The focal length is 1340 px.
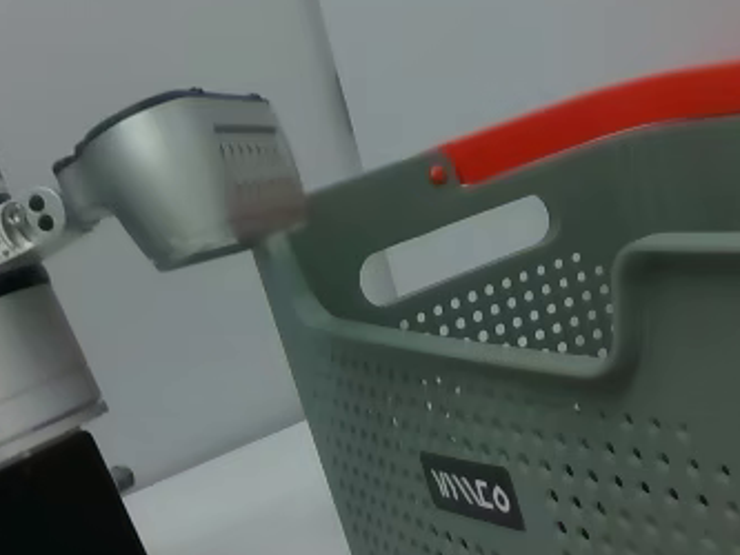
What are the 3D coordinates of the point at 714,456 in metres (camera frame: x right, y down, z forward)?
(0.087, 0.045, 0.351)

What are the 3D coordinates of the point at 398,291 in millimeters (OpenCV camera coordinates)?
(22, 11, 1011)

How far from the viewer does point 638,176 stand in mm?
681

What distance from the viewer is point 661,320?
0.344 meters

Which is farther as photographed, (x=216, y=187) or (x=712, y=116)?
(x=712, y=116)

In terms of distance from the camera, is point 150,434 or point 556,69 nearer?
point 556,69

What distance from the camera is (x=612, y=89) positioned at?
67.9 cm

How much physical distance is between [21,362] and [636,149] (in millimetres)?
365

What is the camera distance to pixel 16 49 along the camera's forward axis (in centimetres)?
87.0

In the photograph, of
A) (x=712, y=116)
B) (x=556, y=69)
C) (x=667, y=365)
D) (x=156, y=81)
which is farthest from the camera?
(x=156, y=81)

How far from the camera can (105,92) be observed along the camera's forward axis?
35.36 inches

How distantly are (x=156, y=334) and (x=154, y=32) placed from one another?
0.208m

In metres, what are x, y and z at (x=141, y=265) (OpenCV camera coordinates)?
(-0.156, -0.008, 0.911)

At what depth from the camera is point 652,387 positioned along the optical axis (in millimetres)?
358

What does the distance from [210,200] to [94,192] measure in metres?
0.037

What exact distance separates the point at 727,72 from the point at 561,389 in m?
0.306

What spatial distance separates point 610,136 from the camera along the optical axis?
0.680 meters

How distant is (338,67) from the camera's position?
0.964m

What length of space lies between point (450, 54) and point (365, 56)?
0.323 ft

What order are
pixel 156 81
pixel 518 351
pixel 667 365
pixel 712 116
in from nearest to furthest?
pixel 667 365 → pixel 518 351 → pixel 712 116 → pixel 156 81

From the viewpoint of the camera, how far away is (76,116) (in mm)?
890

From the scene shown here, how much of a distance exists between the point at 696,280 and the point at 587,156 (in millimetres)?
357

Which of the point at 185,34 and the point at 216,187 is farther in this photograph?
the point at 185,34
